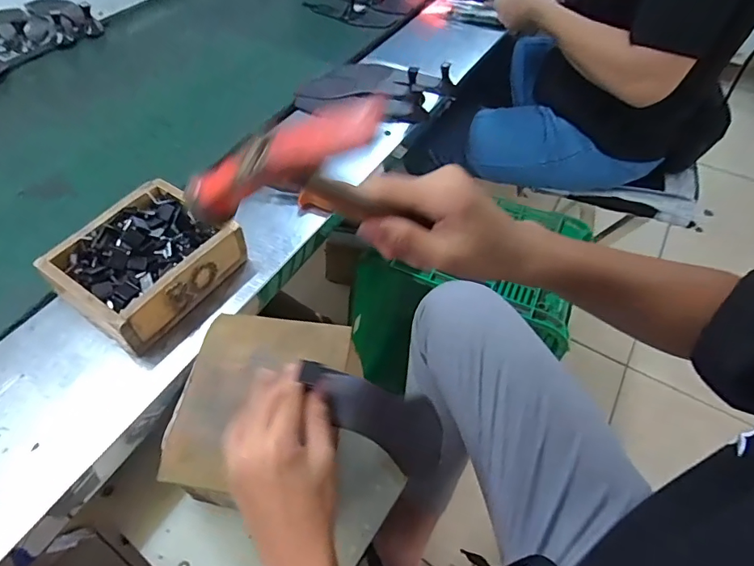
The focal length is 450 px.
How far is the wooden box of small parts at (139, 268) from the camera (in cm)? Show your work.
Edge pixels: (107, 334), (235, 221)
Actual size ≈ 20.6 cm
Size in the image = sqrt((235 - 107)^2 + (334 - 221)^2) = 171 px
Distance = focal length * actual size / size in the image = 450 * 20.6 / 171 = 54.2 cm
